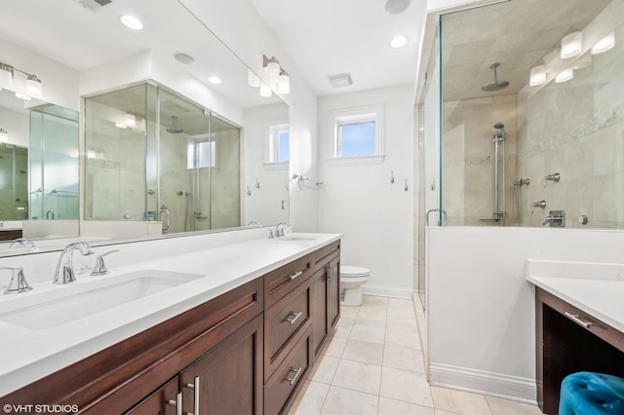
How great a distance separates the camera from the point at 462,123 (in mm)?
2430

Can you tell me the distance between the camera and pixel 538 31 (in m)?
1.87

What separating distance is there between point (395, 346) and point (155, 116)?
2.25 metres

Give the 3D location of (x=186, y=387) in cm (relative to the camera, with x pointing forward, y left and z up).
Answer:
(69, 33, -47)

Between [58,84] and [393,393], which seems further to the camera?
[393,393]

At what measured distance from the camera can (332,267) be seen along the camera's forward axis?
2.14m

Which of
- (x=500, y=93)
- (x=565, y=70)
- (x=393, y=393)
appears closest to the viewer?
(x=393, y=393)

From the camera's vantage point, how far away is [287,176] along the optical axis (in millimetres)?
2559

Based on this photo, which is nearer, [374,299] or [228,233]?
[228,233]

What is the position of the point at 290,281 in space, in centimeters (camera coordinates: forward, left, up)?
(133, 11, -37)

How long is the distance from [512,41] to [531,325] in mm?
2001

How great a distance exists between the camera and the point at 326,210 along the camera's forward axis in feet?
11.3

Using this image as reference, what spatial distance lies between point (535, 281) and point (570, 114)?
1.46 m

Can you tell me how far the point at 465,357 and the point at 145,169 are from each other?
2072mm

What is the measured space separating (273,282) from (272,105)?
1.69 meters

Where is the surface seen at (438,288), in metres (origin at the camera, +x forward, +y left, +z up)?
(1.66, -0.80, -0.52)

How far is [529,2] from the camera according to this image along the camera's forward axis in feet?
5.32

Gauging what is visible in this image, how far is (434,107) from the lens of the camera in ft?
6.78

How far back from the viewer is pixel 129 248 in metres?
1.12

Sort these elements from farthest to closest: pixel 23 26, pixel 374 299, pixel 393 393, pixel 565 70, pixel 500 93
pixel 374 299
pixel 500 93
pixel 565 70
pixel 393 393
pixel 23 26

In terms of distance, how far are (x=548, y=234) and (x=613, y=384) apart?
2.49ft

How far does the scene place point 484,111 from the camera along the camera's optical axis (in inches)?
102
